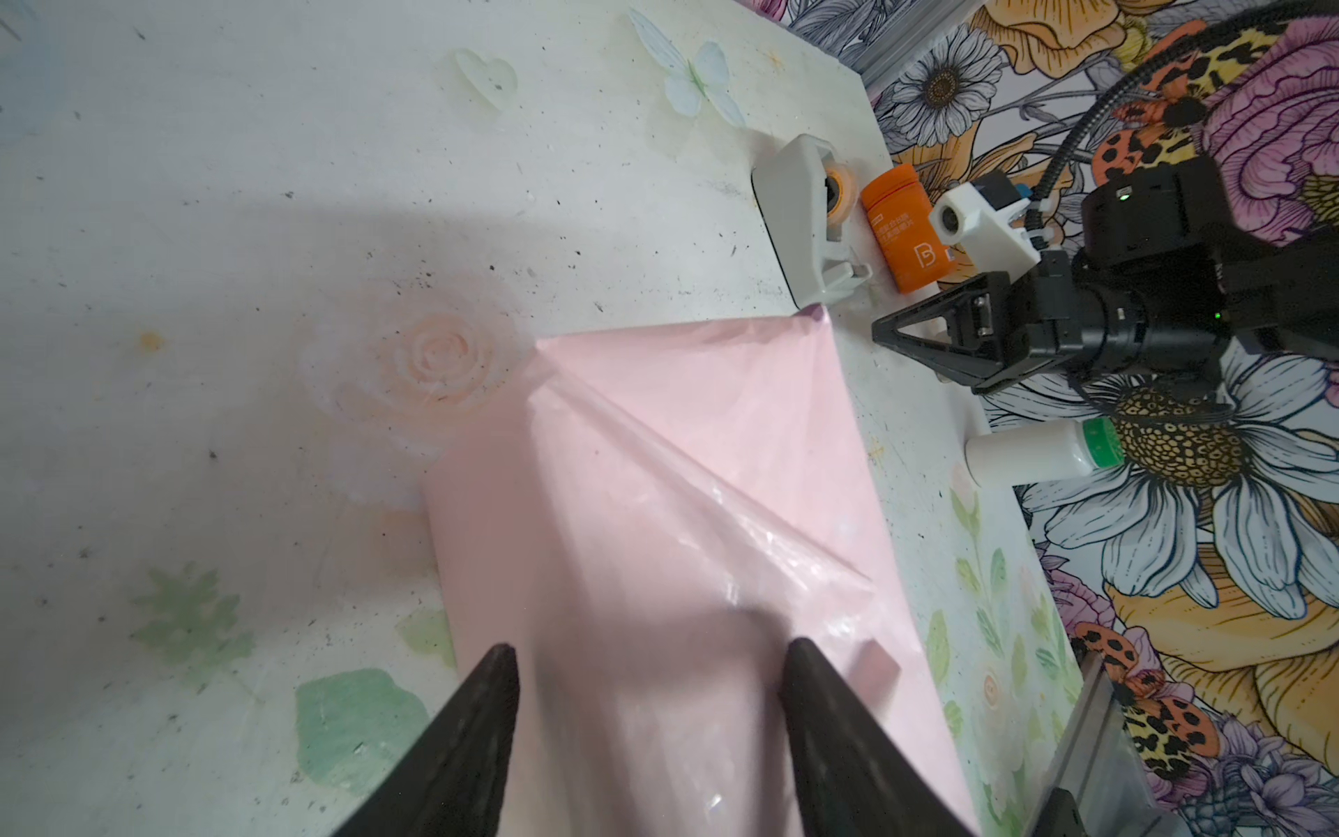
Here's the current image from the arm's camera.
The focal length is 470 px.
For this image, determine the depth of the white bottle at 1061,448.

41.3 cm.

